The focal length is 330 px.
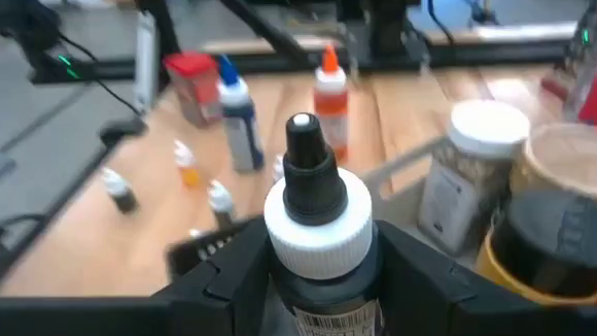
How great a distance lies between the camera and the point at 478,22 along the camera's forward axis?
1042mm

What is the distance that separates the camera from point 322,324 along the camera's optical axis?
0.293 ft

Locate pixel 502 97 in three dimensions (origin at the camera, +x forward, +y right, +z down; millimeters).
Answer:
(443, 271, -93)

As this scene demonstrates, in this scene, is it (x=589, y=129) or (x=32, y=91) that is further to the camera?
(x=32, y=91)

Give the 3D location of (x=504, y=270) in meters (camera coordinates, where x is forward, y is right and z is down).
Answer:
(0.149, 0.093, 0.046)

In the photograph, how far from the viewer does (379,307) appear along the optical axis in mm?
97

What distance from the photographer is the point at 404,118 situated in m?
0.423

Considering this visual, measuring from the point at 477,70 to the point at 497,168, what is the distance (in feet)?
1.237

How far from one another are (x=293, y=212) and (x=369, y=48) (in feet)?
1.691

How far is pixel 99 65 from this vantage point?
0.608 metres

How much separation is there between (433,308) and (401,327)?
1.8 cm

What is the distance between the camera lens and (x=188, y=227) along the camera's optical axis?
30.5 cm

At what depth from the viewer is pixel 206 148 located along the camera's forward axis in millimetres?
403

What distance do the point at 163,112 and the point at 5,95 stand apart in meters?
2.917

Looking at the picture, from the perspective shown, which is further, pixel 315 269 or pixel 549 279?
pixel 549 279

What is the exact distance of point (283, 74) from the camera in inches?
21.94

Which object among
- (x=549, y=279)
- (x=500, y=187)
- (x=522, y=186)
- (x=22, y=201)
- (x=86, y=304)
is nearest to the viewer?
(x=86, y=304)
